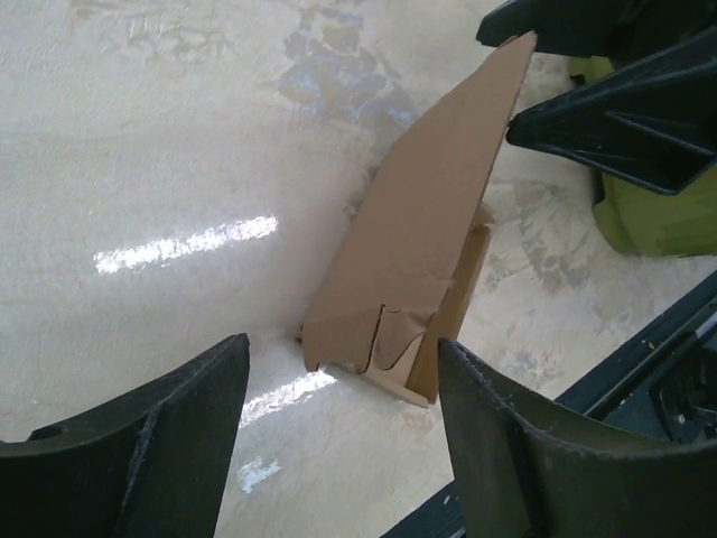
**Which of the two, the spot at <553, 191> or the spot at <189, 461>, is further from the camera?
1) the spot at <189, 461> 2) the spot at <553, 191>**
2) the spot at <553, 191>

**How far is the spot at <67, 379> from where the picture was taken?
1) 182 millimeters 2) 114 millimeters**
1) 182 millimeters

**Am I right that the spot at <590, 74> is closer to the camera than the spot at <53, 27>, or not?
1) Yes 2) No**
2) No

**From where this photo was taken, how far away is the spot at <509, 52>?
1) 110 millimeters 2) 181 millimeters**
2) 181 millimeters

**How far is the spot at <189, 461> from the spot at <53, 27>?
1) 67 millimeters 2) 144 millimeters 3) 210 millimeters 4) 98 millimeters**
3) 210 millimeters

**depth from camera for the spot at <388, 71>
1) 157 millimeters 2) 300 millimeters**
2) 300 millimeters

